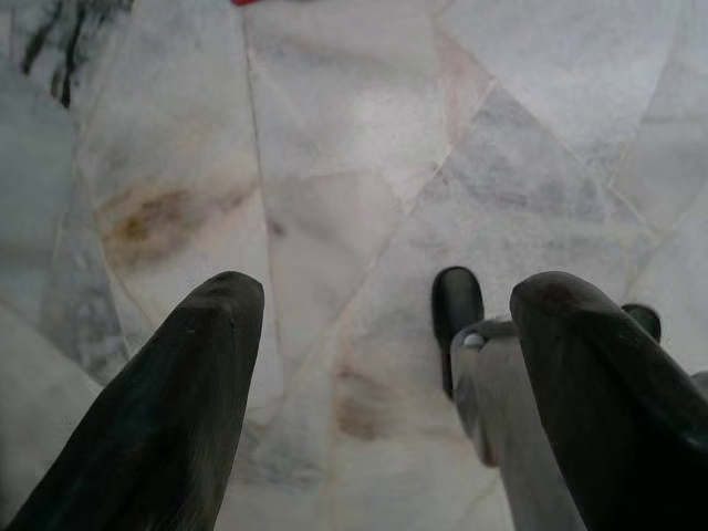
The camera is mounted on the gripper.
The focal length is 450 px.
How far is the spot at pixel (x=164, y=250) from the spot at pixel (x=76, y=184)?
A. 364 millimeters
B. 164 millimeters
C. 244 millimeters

B

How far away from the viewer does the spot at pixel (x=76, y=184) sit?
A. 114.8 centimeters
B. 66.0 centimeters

B

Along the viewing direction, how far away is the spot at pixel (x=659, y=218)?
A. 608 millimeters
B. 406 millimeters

A

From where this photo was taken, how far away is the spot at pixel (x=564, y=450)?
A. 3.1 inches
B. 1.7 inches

A

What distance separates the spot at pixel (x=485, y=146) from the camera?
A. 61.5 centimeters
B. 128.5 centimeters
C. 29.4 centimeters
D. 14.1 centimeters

A

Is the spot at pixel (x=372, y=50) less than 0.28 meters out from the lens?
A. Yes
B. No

B

